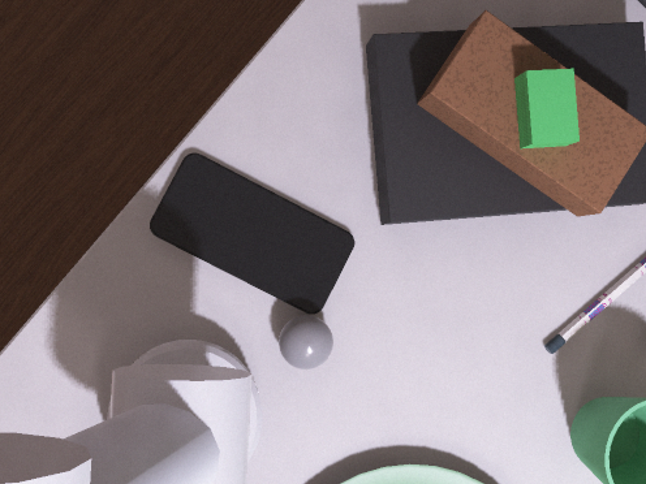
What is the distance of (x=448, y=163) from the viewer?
635 mm

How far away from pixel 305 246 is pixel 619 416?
25.3 cm

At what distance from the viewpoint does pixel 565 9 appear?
686mm

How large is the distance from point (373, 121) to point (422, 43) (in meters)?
0.069

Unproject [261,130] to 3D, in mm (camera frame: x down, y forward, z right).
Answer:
(-84, 655, -47)

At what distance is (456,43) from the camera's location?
63.8 cm

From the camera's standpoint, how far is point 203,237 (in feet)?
2.099

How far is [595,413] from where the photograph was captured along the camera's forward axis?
63.9 cm

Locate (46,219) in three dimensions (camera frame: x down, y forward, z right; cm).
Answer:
(-3.9, 149.1, -47.2)

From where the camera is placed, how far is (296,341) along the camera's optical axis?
61.6 centimetres

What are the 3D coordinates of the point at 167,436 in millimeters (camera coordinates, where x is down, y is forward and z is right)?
(96, 428, -76)

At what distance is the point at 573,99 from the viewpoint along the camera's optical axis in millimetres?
577

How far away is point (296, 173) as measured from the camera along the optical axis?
2.156ft

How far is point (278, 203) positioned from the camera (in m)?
0.647
